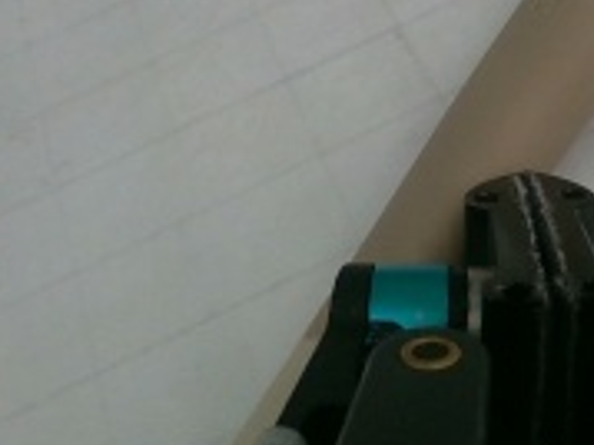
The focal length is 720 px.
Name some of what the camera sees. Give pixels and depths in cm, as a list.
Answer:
- handle (559, 31): 10.0 cm

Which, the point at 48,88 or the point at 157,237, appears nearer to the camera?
the point at 157,237

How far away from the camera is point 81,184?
145mm

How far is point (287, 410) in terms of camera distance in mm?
70

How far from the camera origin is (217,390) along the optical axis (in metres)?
0.117

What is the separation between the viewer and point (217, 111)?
0.469 ft

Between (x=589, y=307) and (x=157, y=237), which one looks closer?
(x=589, y=307)

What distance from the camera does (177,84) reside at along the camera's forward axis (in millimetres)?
150

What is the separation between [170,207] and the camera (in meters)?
0.136

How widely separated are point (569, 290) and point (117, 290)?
3.38 inches

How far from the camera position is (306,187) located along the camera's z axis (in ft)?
0.423

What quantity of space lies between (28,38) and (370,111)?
3.20 inches

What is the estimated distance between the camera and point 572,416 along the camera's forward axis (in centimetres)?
6.8

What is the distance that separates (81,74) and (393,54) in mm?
65

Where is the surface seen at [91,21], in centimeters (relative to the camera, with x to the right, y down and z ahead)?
(-4.3, -4.3, 16.6)

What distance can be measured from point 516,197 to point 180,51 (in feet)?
0.296

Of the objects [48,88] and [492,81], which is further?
[48,88]

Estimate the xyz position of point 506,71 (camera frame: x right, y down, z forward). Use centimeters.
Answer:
(3.0, -2.2, 9.9)
